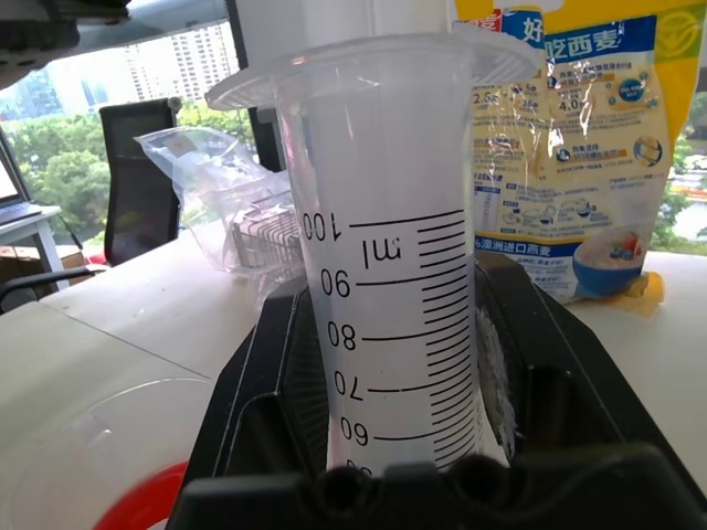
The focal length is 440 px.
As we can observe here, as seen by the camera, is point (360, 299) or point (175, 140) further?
point (175, 140)

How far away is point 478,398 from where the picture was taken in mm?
89

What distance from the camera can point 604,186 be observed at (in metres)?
0.347

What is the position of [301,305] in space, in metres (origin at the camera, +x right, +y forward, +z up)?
(-0.009, 0.080, -0.007)

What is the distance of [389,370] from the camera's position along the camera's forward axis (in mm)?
78

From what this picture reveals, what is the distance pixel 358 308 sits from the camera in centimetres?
7.6

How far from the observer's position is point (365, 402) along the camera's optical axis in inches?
3.24

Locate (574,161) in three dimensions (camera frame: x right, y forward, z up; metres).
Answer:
(0.181, 0.349, 0.082)

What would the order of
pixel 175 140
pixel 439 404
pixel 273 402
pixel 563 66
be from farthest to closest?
pixel 175 140 → pixel 563 66 → pixel 439 404 → pixel 273 402

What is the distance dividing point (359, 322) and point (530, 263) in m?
0.321

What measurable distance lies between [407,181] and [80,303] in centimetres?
56.1

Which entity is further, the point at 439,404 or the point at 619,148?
the point at 619,148

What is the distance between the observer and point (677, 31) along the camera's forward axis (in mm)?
327

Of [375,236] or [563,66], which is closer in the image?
[375,236]

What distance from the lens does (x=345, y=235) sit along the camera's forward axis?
0.238 feet

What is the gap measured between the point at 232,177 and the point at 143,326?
0.214 m

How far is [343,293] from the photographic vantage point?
0.250 feet

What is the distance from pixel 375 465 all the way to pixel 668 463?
49mm

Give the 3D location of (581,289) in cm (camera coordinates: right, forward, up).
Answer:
(20.3, 37.9, -2.2)

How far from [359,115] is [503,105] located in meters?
0.310

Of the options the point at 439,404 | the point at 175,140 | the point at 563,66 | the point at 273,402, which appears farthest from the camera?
the point at 175,140

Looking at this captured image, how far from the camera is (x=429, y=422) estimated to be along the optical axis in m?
0.082

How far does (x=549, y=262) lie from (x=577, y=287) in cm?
4.3
